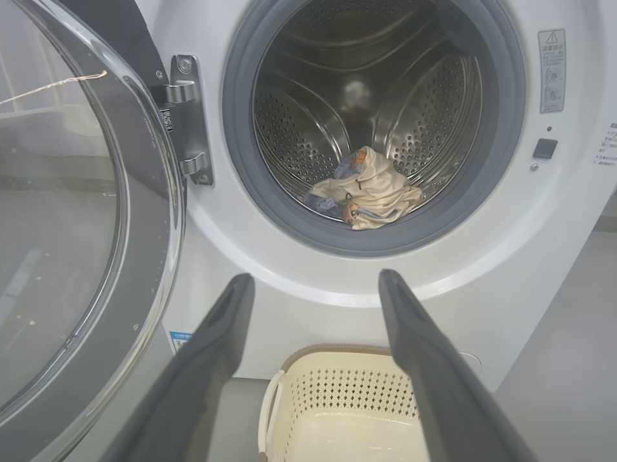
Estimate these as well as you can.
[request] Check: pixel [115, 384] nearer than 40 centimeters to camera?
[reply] Yes
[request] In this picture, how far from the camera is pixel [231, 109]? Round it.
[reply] I'd estimate 36 centimeters.
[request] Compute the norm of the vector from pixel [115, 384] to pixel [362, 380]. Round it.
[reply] They're about 41 centimeters apart.
